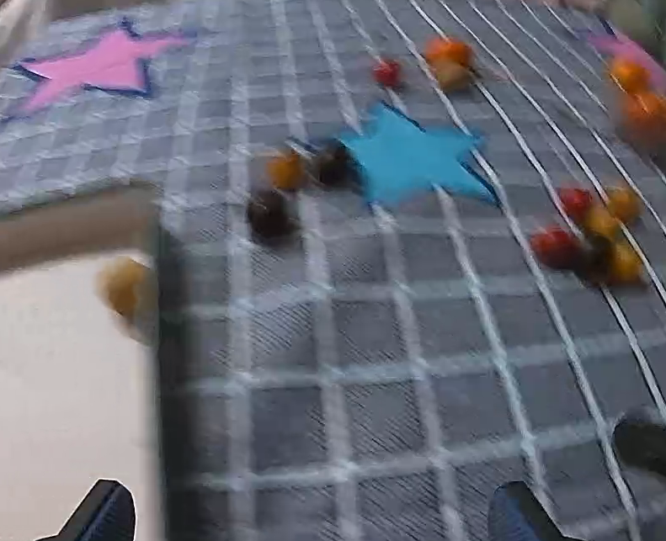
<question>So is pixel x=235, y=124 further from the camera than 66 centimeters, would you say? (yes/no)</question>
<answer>No.</answer>
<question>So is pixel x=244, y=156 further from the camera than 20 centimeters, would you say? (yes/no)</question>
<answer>Yes.</answer>
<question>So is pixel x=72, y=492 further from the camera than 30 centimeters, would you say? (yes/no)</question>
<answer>No.</answer>
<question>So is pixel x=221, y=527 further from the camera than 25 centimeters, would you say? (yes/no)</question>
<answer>No.</answer>
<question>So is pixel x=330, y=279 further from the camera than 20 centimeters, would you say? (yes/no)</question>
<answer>Yes.</answer>
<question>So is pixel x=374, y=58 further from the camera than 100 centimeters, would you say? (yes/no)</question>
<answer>No.</answer>
